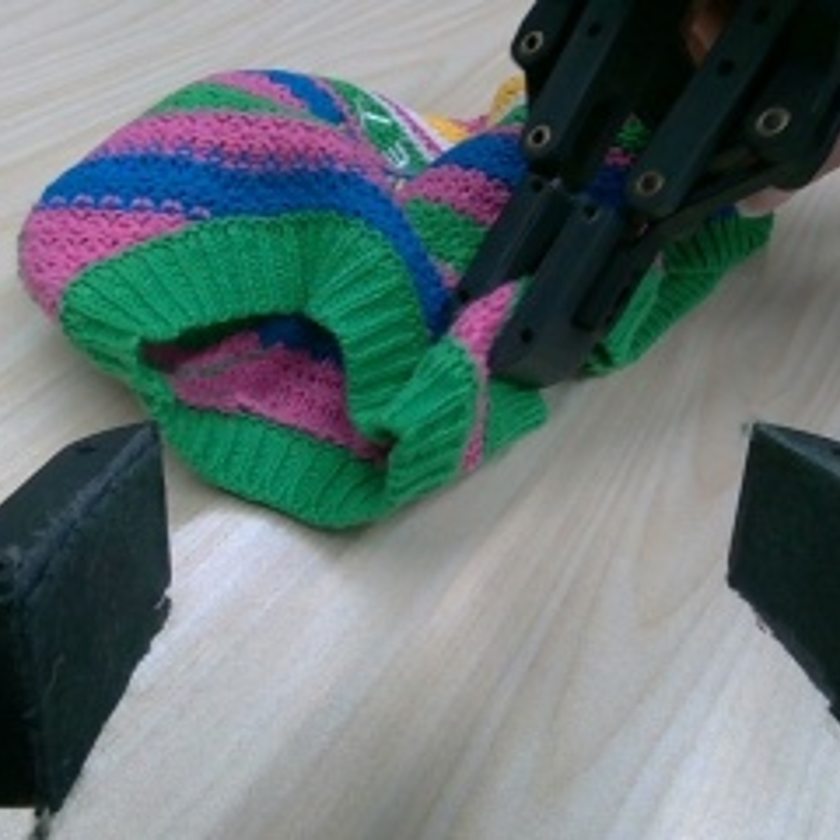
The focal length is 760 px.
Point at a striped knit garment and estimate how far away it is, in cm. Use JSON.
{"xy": [246, 246], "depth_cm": 16.2}
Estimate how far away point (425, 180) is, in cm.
18.6
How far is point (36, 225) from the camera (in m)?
0.163
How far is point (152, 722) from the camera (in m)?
0.136
